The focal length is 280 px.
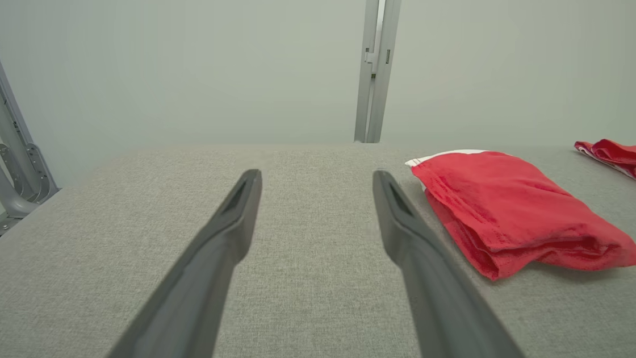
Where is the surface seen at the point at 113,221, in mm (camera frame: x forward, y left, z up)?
(305, 233, -49)

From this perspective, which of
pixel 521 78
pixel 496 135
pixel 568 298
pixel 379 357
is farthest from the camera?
pixel 496 135

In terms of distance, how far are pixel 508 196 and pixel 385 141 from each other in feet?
1.893

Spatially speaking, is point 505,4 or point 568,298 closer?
point 568,298

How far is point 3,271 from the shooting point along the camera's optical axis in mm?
248

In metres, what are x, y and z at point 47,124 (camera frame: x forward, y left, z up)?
(0.770, 0.815, 0.164)

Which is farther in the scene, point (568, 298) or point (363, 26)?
point (363, 26)

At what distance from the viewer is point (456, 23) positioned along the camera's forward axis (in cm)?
67.7

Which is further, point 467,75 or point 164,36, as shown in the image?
point 467,75

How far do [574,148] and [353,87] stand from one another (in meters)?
0.499

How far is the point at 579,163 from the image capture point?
46.2 centimetres

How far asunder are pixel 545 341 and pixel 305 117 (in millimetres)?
693

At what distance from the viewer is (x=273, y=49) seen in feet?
2.295

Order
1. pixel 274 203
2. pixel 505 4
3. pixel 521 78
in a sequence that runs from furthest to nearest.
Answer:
1. pixel 521 78
2. pixel 505 4
3. pixel 274 203

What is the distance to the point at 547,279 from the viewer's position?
0.837 ft

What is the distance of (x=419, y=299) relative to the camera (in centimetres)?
7.1

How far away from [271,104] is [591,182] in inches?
26.99

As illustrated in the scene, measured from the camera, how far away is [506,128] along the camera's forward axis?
0.833 m

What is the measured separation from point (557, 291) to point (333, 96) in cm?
64.4

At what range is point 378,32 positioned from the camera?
692 millimetres

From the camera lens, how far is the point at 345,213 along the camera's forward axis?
321 mm

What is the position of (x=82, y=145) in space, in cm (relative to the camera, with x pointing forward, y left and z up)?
(81.2, 73.2, 10.3)

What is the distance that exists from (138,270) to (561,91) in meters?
1.068
